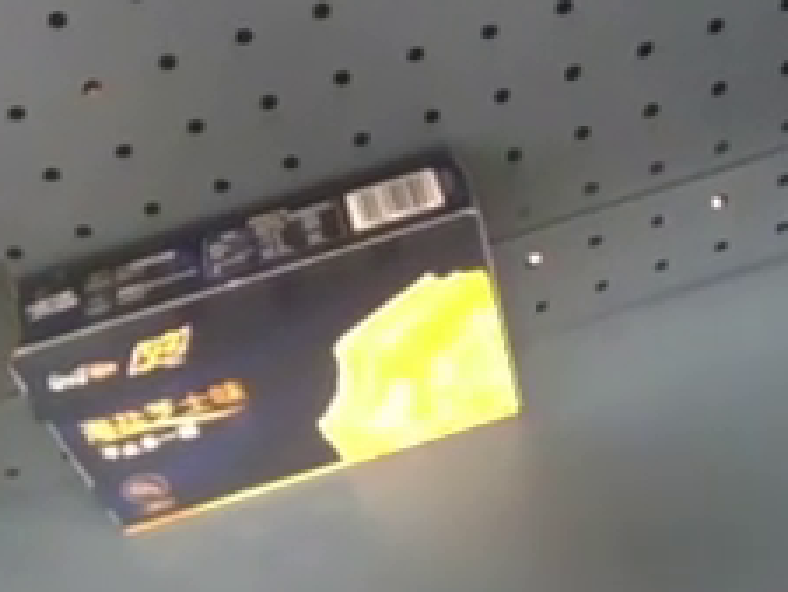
> Estimate how far from the lens the dark blue cracker box near (253, 352) is. Answer in inches. Return JSON.
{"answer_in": 15.5}
> What would a ruler say the dark blue cracker box near (253, 352) is, lengthwise? Answer in inches. Return JSON.
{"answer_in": 6.4}
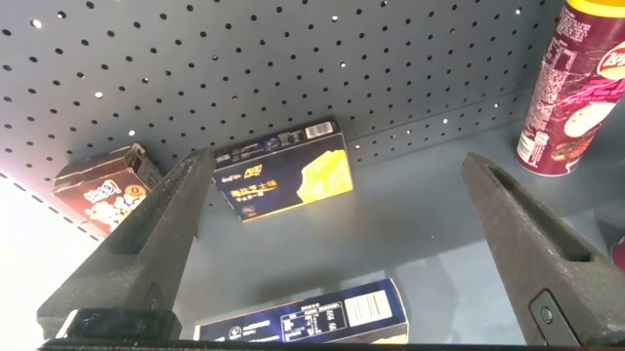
> Estimate how far from the lens the dark blue cracker box near (280, 171) is. Answer in inches. Return JSON.
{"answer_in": 15.5}
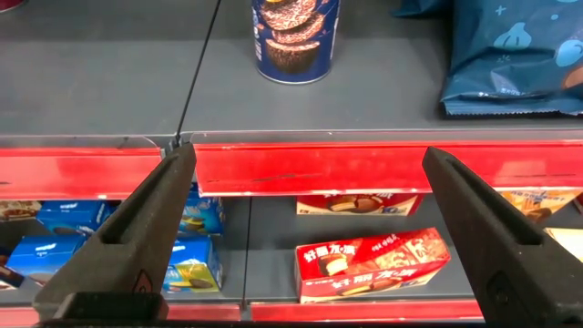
> Estimate how far from the lens the blue bag near (516, 63) is. Answer in inches. Return JSON.
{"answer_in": 7.4}
